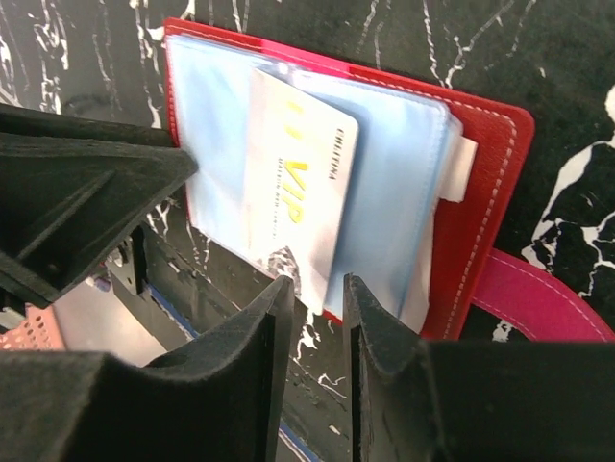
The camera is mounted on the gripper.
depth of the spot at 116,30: 22.6 cm
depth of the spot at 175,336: 32.8 cm
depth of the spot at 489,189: 11.3 cm
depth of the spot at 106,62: 24.6 cm
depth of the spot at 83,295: 48.7 cm
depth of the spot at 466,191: 11.7 cm
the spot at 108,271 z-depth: 39.0 cm
